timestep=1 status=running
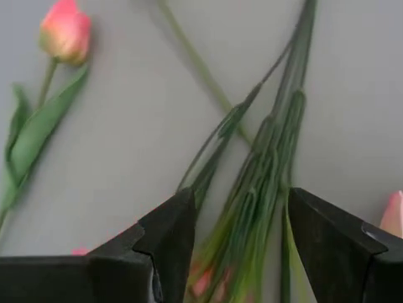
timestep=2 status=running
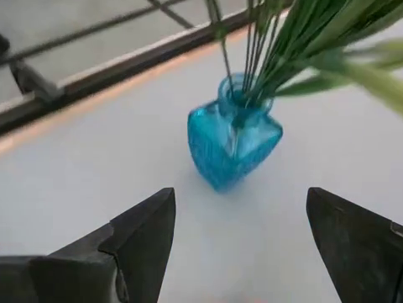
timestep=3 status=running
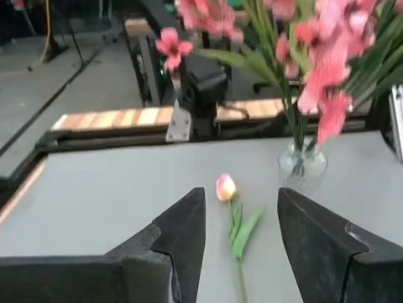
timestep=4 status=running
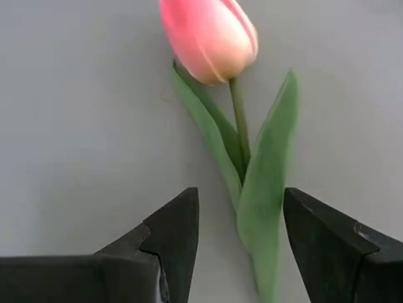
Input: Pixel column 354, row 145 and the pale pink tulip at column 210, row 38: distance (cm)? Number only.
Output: 9.7
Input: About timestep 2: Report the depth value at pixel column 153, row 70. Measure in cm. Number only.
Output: 41.7
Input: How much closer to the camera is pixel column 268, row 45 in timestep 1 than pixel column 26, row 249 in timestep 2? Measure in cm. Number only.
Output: 7.5
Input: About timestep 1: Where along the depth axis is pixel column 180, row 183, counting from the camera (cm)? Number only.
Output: 17.5
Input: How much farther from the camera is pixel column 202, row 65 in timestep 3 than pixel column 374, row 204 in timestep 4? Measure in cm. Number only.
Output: 36.5
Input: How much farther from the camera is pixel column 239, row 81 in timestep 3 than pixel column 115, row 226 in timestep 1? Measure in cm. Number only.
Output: 264.4
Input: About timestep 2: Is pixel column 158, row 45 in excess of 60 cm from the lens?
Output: No.
